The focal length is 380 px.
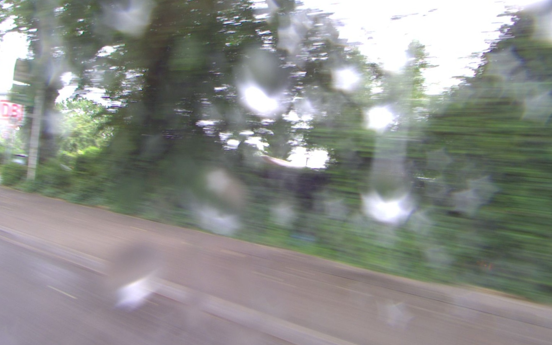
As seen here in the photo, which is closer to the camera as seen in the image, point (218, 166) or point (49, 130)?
point (218, 166)

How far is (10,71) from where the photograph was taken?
1422 cm

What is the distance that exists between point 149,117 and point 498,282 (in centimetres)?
963

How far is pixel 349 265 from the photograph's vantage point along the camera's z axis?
25.3 ft

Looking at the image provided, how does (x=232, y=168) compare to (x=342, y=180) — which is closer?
(x=342, y=180)

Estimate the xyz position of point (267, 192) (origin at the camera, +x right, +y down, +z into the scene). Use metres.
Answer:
(-0.26, 0.55, 10.59)

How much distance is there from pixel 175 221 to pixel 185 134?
241 cm

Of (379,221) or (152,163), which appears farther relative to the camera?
(152,163)

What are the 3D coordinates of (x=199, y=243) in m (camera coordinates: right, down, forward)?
(-1.71, 1.52, 8.26)

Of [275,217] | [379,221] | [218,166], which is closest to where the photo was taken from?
[379,221]

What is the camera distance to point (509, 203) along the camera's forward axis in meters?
7.06

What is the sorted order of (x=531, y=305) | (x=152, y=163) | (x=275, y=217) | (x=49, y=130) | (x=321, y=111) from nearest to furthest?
1. (x=531, y=305)
2. (x=275, y=217)
3. (x=152, y=163)
4. (x=321, y=111)
5. (x=49, y=130)

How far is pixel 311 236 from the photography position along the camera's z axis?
1014cm

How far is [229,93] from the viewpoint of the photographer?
9398mm

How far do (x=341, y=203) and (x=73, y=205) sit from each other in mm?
9232

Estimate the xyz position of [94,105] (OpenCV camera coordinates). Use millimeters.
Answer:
(-6887, -2439, 14169)

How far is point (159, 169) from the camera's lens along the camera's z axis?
37.7ft

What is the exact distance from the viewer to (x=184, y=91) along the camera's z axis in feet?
36.7

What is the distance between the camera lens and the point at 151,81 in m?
11.2

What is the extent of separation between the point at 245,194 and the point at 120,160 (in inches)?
187

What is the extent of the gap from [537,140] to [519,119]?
46 centimetres

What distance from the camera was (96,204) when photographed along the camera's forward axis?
12532 mm

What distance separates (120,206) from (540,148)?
35.6ft
